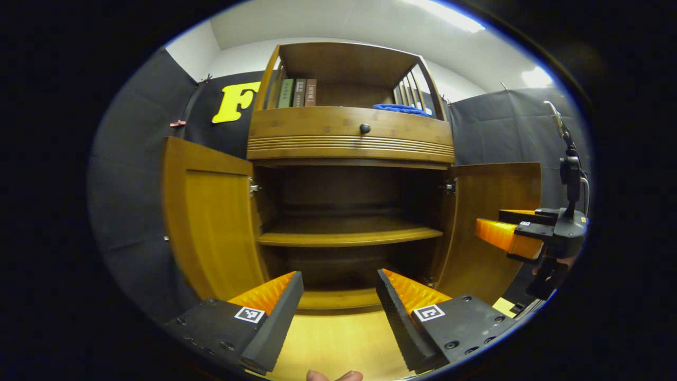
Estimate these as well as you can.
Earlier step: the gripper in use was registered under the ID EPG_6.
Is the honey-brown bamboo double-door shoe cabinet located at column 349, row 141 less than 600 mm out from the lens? yes
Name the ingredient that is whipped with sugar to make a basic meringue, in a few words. Egg whites
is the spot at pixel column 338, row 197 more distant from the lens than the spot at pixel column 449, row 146 yes
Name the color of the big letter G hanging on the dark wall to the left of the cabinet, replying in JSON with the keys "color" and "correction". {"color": "yellow", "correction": "The letter is an F, not a G."}
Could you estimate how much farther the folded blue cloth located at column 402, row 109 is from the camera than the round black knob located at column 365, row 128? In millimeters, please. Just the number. 103
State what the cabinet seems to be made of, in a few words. Wood or bamboo
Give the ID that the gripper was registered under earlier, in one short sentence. The gripper was registered under the ID EPG_6.
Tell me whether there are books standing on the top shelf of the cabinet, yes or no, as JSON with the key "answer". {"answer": "yes"}
